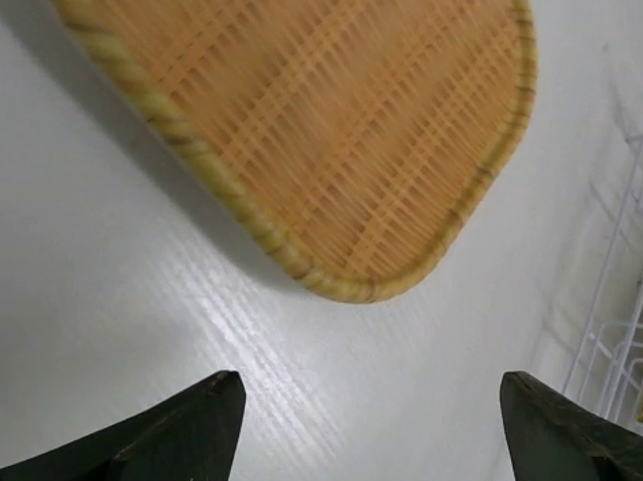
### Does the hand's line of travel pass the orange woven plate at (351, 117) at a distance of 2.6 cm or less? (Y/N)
Y

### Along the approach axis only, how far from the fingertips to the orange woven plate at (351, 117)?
About 12.3 cm, forward only.

